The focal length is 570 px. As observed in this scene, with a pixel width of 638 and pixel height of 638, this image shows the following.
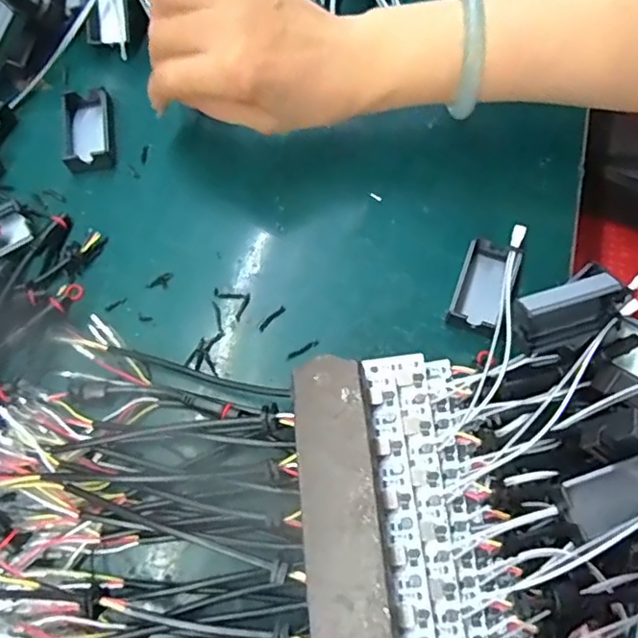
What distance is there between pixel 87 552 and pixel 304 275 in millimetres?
187

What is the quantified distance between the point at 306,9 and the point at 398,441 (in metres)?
0.235

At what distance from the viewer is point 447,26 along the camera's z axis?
0.307m

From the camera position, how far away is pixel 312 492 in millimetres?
257

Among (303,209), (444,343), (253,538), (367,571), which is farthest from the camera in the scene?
(303,209)

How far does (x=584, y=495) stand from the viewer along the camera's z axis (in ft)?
0.931

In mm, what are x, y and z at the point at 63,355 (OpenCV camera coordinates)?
(-145, 21, 327)

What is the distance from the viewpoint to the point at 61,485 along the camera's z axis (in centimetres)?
28.7

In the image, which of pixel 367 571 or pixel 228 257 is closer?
pixel 367 571

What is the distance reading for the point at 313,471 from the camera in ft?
0.853

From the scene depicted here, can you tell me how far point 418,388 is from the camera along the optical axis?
0.955 ft

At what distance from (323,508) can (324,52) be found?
234 millimetres

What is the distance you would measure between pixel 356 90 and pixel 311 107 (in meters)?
0.027

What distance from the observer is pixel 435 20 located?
1.017 ft

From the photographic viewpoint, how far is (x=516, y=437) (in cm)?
29.3

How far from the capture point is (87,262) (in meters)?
0.349

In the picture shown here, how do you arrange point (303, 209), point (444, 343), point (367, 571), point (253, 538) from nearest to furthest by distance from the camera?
point (367, 571) → point (253, 538) → point (444, 343) → point (303, 209)

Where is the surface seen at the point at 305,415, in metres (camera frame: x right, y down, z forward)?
(-0.007, 0.045, 0.269)

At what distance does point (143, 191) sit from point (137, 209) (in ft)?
0.046

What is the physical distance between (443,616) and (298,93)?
0.889 ft

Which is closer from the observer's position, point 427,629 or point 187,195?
point 427,629

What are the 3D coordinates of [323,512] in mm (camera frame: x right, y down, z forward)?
(2, 86, 254)
